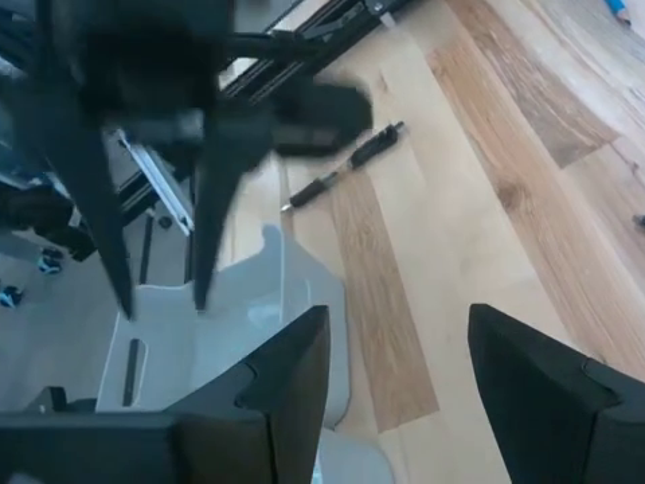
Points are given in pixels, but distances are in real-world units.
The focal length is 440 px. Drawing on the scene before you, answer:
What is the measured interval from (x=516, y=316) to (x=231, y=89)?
1.591ft

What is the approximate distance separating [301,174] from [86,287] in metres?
2.54

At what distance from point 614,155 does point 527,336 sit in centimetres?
23.8

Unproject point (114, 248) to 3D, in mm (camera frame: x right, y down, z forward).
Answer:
(-79, 2, 174)

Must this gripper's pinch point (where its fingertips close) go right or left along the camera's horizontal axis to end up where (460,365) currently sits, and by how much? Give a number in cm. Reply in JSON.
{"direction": "right", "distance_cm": 6.7}

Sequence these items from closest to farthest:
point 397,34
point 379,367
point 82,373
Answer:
point 379,367 < point 397,34 < point 82,373

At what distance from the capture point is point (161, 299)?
0.42 meters

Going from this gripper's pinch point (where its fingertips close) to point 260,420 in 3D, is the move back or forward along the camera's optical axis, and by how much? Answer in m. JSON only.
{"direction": "back", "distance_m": 0.051}

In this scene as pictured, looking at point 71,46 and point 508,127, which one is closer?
point 71,46

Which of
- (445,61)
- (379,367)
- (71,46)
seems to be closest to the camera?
(71,46)

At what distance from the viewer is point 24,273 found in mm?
3360

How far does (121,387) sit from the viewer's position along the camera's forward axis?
14.42 inches

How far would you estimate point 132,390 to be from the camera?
38.4 centimetres

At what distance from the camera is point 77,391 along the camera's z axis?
2.16 metres

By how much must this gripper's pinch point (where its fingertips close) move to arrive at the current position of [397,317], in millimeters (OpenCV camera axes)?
(35, 35, 202)

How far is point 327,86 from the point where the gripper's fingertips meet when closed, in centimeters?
12.4

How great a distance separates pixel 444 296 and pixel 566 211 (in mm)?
95

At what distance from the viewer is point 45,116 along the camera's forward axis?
0.517 feet

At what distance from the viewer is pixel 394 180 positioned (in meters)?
0.37

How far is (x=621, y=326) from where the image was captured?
8.59 inches

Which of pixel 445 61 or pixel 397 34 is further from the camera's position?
pixel 397 34

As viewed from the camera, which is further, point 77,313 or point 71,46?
point 77,313

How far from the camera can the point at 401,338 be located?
0.30 m

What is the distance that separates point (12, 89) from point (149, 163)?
1.269ft

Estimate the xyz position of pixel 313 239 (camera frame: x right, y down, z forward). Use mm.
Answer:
(-7, -2, 400)

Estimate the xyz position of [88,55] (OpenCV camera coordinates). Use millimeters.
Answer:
(-83, -66, 162)

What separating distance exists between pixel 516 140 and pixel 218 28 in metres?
0.23
